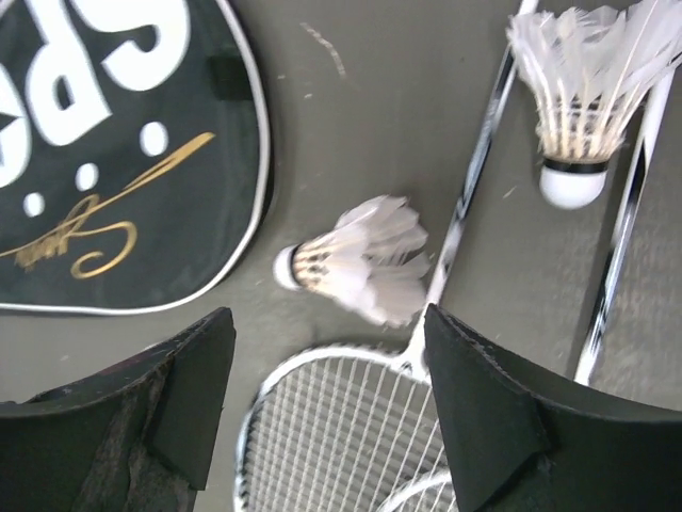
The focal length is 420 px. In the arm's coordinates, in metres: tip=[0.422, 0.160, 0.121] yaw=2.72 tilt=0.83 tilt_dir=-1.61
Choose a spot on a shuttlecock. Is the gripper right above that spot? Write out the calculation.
Shuttlecock: pixel (339, 264)
Spot straight below the gripper: (375, 288)
Gap right in the picture ≈ -0.020 m
Gap up in the picture ≈ 0.010 m
Picture right, in the arm's axes = (cos(yaw), sin(yaw)) = (cos(2.72), sin(2.72)) = (-0.912, 0.409)
Picture up, in the arm's axes = (-sin(yaw), cos(yaw)) = (-0.409, -0.912)
Move = gap right × picture right + gap up × picture up = -0.020 × (-0.912, 0.409) + 0.010 × (-0.409, -0.912) = (0.014, -0.017) m
Target = tip + move = (0.422, 0.160) + (0.014, -0.017) = (0.436, 0.143) m
Length of the move = √(0.014² + (-0.017)²) = 0.022 m
Lined up (within 0.02 m)? 0.022 ≥ 0.02, so no
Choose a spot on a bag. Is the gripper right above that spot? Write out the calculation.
Bag: pixel (135, 132)
Spot straight below the gripper: (375, 288)
Gap right in the picture ≈ -0.171 m
Gap up in the picture ≈ 0.086 m
Picture right, in the arm's axes = (cos(yaw), sin(yaw)) = (cos(2.72), sin(2.72)) = (-0.912, 0.409)
Picture up, in the arm's axes = (-sin(yaw), cos(yaw)) = (-0.409, -0.912)
Move = gap right × picture right + gap up × picture up = -0.171 × (-0.912, 0.409) + 0.086 × (-0.409, -0.912) = (0.121, -0.148) m
Target = tip + move = (0.422, 0.160) + (0.121, -0.148) = (0.543, 0.012) m
Length of the move = √(0.121² + (-0.148)²) = 0.191 m
Lined up (within 0.02 m)? 0.191 ≥ 0.02, so no
